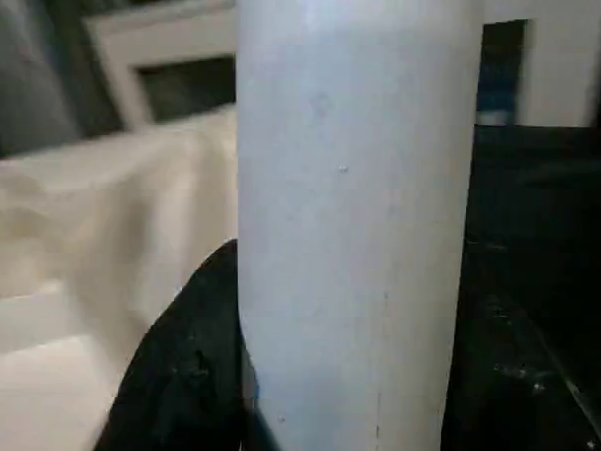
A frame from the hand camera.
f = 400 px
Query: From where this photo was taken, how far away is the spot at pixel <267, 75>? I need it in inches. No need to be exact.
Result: The depth is 3 inches.
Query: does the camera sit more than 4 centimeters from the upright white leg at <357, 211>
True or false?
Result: true
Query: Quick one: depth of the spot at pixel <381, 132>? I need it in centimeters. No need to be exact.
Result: 6 centimeters.
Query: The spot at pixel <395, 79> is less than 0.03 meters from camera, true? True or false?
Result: false
